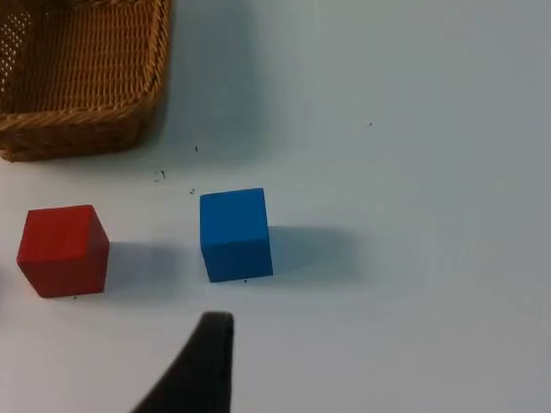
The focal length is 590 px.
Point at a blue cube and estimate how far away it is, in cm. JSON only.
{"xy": [235, 234], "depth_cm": 43.4}
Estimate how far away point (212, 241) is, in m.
0.432
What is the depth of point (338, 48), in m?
0.653
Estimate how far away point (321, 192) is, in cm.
52.0
